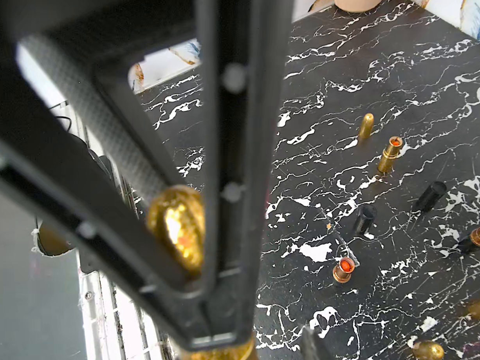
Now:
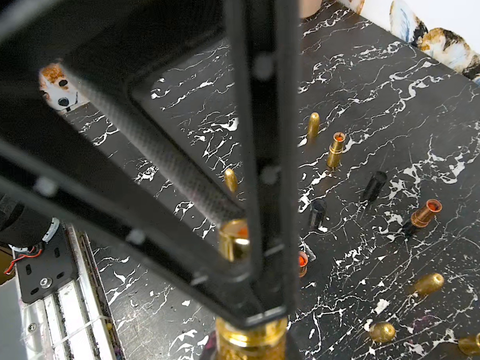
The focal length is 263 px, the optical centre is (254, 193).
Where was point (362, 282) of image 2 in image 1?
[409, 296]
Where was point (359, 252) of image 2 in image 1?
[407, 264]
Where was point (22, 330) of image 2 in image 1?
[80, 296]
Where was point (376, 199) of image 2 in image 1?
[431, 210]
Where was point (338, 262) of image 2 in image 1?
[383, 272]
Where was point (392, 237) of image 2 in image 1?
[445, 253]
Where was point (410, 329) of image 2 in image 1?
[460, 353]
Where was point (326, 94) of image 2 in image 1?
[382, 94]
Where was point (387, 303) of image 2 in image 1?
[435, 322]
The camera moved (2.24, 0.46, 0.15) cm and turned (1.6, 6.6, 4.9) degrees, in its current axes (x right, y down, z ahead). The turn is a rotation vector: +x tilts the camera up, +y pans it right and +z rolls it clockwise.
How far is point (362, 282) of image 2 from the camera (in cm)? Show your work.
In image 1: (409, 296)
Lens distortion: small, but non-square pixels can throw off triangulation
Estimated depth ≈ 33.5 cm
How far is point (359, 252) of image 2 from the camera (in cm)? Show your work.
In image 1: (407, 264)
Lens distortion: small
Without the rotation = (407, 264) rotated by (-1.6, -6.6, -4.9) degrees = (375, 256)
Parallax in x = 375 − 359 = 16 px
Pixels from centre = 375 − 254 = 121 px
Depth = (focal length × move right − pixels from centre × move ahead) / parallax = (263 × 2.24 − 121 × 0.15) / 16 = (589.12 − 18.15) / 16 = 570.97 / 16 = 35.7 cm
